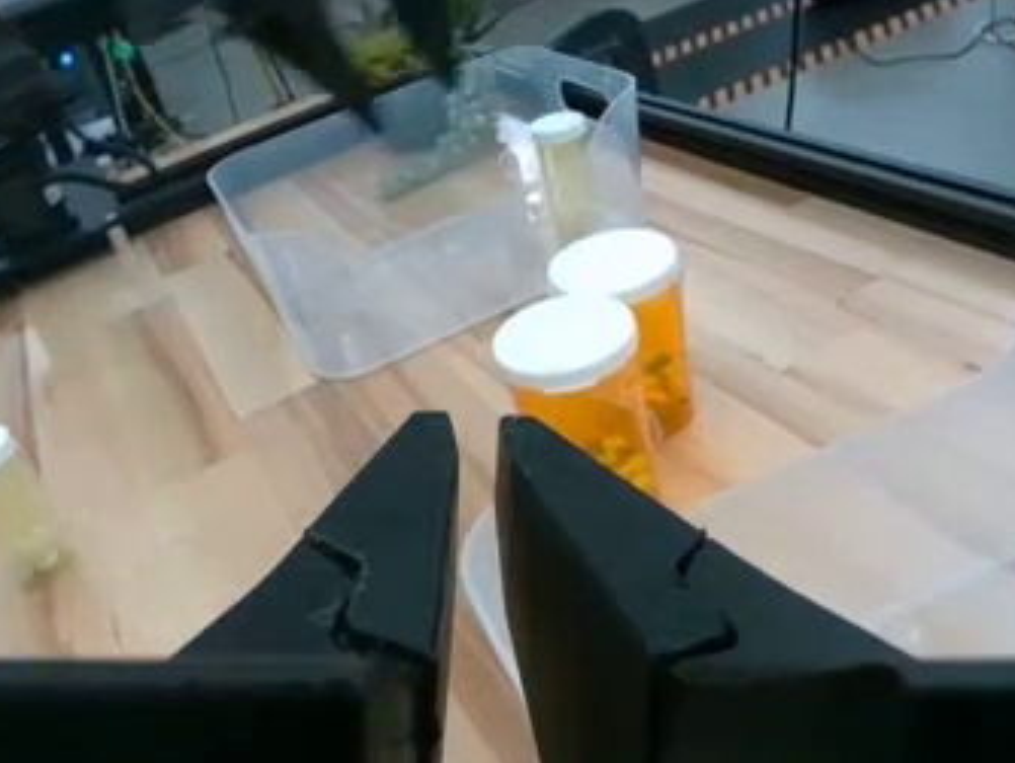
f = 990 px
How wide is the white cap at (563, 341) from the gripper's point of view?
I'd say 4.4 centimetres.

